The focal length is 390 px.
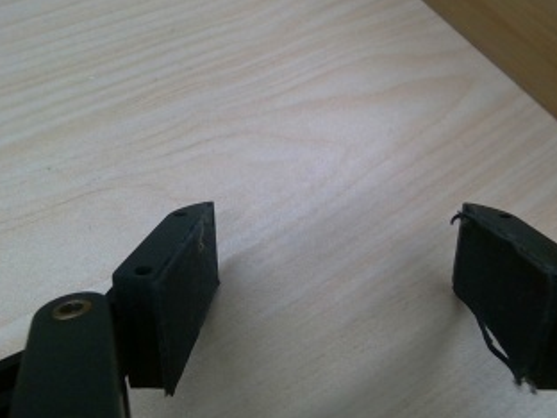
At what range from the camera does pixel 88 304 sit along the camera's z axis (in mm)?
67

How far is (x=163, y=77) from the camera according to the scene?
14.5 cm

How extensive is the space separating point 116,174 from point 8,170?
1.37 inches

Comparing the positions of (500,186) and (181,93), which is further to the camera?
(181,93)

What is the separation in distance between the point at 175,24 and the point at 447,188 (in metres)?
0.123

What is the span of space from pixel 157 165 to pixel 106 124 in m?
0.026

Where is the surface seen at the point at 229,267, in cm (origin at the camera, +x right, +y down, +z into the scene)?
(-1.3, 1.6, 10.9)

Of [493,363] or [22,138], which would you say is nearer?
[493,363]

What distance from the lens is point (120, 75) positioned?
14.6 cm

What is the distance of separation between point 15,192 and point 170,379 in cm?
8.8

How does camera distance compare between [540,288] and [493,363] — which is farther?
[493,363]

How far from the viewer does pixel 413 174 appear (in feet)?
0.397

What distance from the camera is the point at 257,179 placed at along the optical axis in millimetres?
122

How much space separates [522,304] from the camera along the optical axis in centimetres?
6.8

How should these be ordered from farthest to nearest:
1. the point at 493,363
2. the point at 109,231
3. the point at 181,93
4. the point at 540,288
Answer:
1. the point at 181,93
2. the point at 109,231
3. the point at 493,363
4. the point at 540,288

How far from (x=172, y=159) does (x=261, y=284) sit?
0.168ft

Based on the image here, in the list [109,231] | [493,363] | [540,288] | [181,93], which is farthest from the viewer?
[181,93]

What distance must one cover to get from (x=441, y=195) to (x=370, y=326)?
47 millimetres

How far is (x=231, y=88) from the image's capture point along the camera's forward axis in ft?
0.463

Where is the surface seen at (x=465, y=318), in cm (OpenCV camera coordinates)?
(5.0, 2.9, 9.9)

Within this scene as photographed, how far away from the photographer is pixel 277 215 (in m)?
0.116

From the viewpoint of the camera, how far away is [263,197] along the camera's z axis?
11.9cm

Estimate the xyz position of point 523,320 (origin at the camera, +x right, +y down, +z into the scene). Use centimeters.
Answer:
(4.5, 2.0, 6.7)
